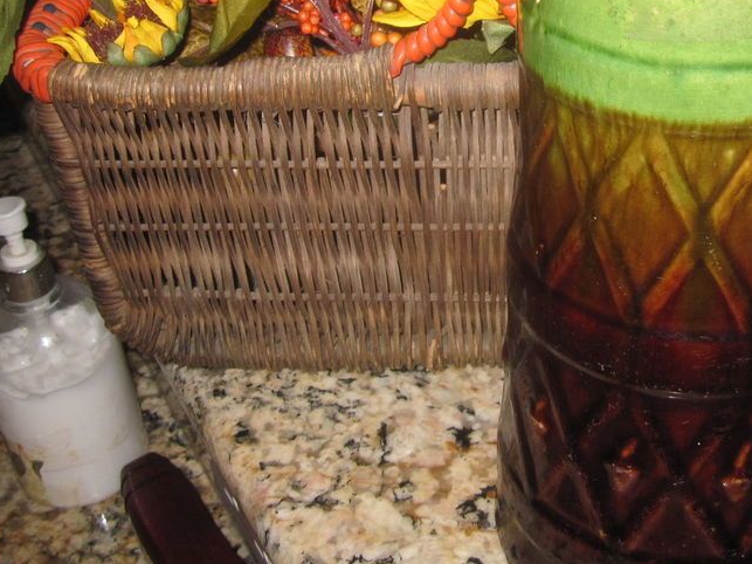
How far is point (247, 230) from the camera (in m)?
0.519
